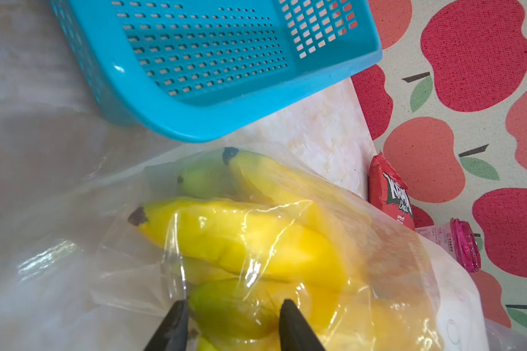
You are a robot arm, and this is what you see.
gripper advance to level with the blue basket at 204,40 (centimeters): 21.5
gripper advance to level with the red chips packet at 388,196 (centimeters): 30.7
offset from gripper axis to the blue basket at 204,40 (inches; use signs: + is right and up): (-1.2, 3.4)
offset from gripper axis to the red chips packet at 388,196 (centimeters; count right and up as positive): (27.0, -14.6)
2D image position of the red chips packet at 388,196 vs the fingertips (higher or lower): higher
